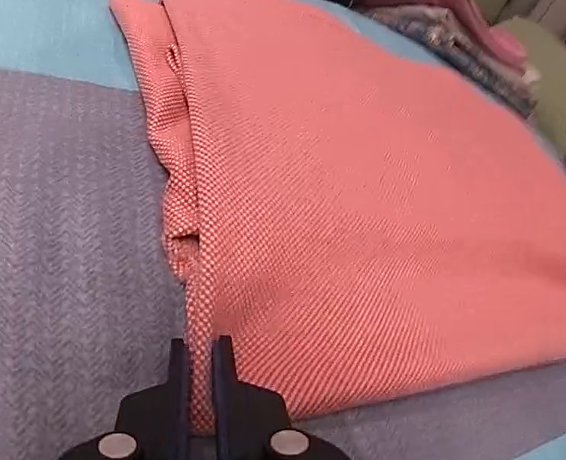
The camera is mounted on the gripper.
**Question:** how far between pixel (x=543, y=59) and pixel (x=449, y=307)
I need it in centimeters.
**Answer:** 135.5 cm

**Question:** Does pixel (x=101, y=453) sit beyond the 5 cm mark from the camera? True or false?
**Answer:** true

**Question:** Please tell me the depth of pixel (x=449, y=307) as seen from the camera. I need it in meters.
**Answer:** 0.180 m

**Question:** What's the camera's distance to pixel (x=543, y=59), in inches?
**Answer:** 46.8 in

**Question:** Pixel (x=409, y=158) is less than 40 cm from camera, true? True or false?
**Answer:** true

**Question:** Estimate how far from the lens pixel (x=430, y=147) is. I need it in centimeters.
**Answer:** 25.9 cm

